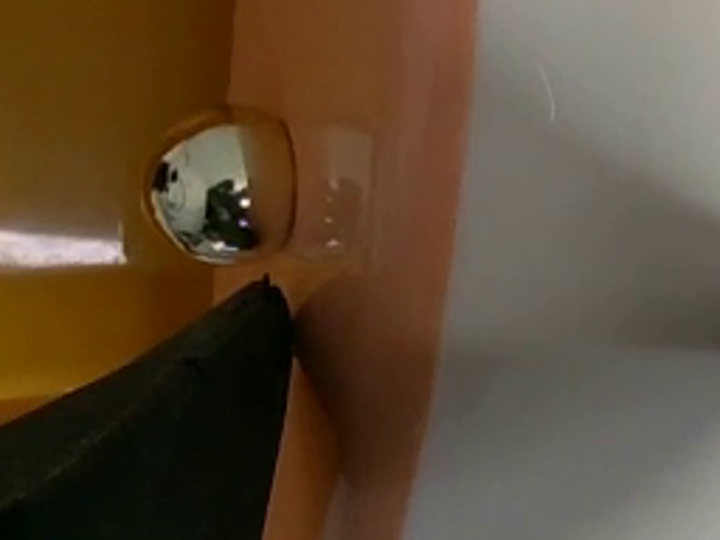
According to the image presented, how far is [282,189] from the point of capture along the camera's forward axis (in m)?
0.155

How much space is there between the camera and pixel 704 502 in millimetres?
158

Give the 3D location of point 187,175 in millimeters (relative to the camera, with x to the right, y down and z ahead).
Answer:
(-23, -13, 154)

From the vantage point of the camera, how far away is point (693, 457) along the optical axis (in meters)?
0.151

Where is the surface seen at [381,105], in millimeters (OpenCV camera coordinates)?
(2, -19, 125)

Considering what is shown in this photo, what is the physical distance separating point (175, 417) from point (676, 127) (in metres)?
0.062

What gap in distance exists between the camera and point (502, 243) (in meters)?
0.123

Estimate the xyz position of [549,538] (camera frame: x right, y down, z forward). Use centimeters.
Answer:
(2.6, 3.6, 15.3)

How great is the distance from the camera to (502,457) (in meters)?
0.139

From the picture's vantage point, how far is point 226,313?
0.446 feet

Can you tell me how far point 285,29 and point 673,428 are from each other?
77 mm

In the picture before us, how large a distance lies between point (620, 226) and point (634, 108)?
1.4 cm

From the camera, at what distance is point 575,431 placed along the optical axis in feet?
0.460

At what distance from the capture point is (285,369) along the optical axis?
0.151 m

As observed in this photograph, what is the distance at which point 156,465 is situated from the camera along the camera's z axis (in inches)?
4.15
